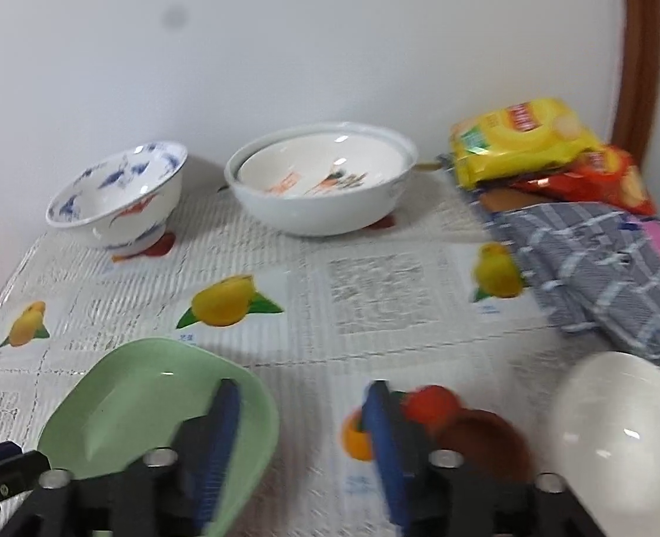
Question: For the log: distance between the small brown dish at pixel (x=485, y=438) and the spot at pixel (x=310, y=285)? Reply in plain English.
Answer: roughly 19 cm

Question: Estimate depth: the small brown dish at pixel (x=485, y=438). Reply in plain English.
Answer: Around 18 cm.

Question: Find the distance between the spot at pixel (x=380, y=287) and the spot at pixel (x=337, y=3). Reply in plain English.
Answer: Just about 34 cm.

Question: Which of the spot at pixel (x=47, y=257) and the spot at pixel (x=310, y=285) is at the front, depth-wise? Reply in plain English.
Answer: The spot at pixel (x=310, y=285) is the nearer one.

Question: In three-dimensional space, how far apart are the spot at pixel (x=57, y=57) and the spot at pixel (x=563, y=434)? Reply in plain English.
Answer: Straight line: 64 cm.

Question: The spot at pixel (x=380, y=287) closer than 22 cm to the lens?
Answer: no

Question: What's the depth to the spot at pixel (x=563, y=434)? Reply in plain English.
Answer: 16 cm from the camera.

